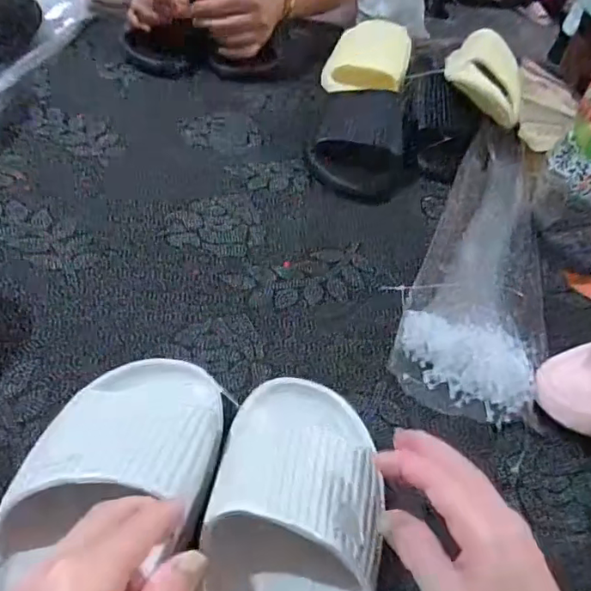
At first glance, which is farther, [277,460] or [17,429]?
[17,429]

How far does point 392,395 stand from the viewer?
45.5cm

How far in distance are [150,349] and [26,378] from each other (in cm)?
9.2

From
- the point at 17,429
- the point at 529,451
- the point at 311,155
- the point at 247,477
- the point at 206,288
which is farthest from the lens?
the point at 311,155

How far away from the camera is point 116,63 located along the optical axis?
0.726 m

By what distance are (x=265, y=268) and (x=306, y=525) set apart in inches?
10.83

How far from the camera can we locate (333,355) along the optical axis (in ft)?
1.552

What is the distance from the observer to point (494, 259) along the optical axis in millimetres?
567

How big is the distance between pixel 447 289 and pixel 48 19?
0.625 m

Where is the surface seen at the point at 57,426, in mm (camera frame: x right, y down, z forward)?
(-151, 83, 356)

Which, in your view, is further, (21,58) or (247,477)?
(21,58)

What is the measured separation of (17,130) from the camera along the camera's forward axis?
608mm

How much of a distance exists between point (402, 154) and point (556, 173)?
163 mm

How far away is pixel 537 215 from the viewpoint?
61.1 centimetres

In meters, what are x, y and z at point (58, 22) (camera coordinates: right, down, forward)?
(-0.311, -0.359, 0.740)

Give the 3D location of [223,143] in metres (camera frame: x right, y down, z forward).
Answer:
(-0.084, -0.178, 0.657)

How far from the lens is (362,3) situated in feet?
7.331

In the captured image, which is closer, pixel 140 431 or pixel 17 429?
pixel 140 431

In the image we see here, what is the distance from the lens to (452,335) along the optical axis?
47.5 cm

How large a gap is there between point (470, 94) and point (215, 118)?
12.35 inches

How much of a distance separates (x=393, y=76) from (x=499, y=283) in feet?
1.058

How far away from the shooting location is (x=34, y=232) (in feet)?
1.695

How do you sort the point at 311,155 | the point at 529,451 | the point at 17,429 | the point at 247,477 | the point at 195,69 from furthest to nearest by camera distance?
the point at 195,69, the point at 311,155, the point at 529,451, the point at 17,429, the point at 247,477
